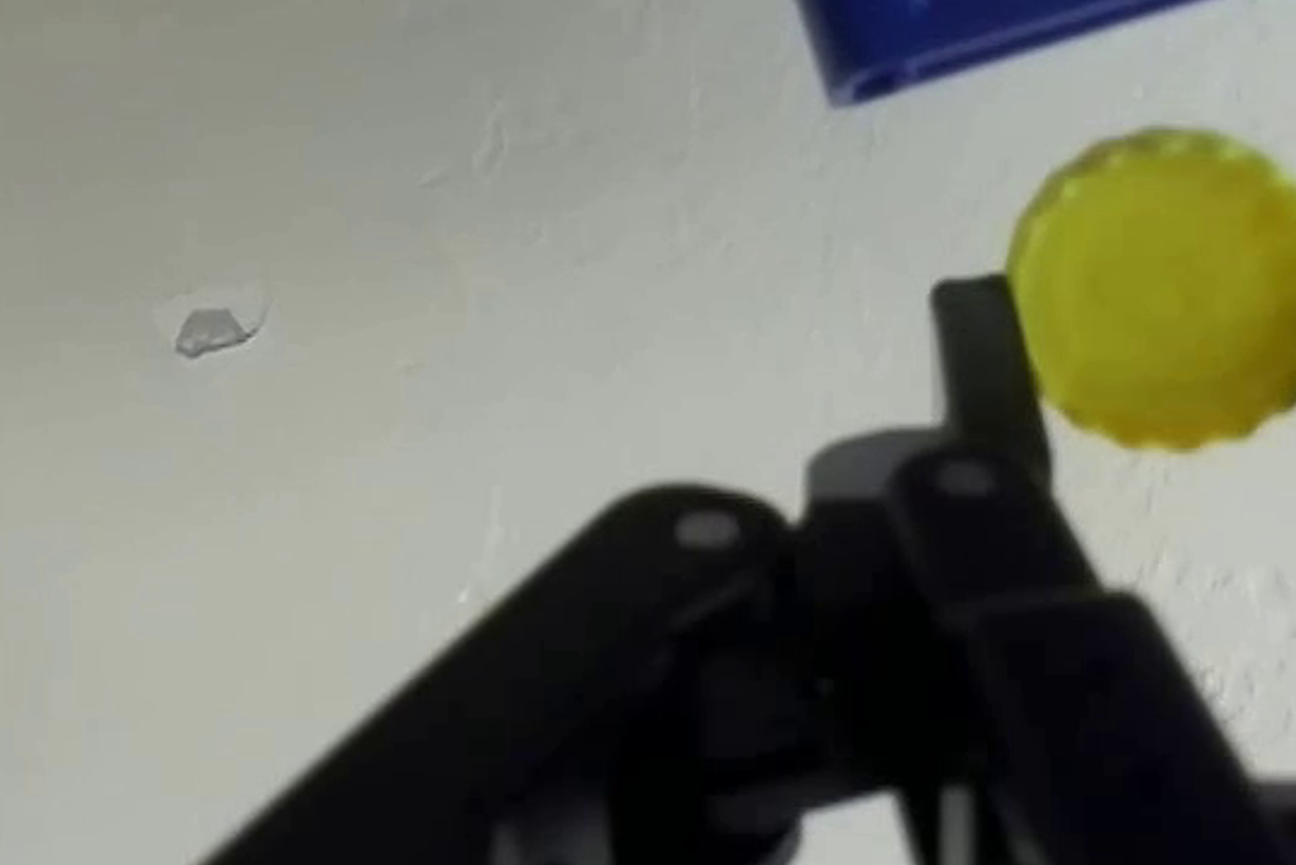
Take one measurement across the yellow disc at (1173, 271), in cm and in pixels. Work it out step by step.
Physical size: about 2.9 cm
Opposite edges: (1135, 133), (1220, 437)
Apparent size = sqrt((1220 - 1135)^2 + (437 - 133)^2) = 316 px
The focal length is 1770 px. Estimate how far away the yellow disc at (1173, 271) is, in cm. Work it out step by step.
Distance = focal length * physical size / apparent size = 1770 * 2.9 / 316 = 16.2 cm
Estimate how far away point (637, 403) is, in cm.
35.8
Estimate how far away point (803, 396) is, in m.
0.365
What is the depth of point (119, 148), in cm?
34.5
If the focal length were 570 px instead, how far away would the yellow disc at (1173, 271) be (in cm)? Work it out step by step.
Distance = focal length * physical size / apparent size = 570 * 2.9 / 316 = 5.2 cm
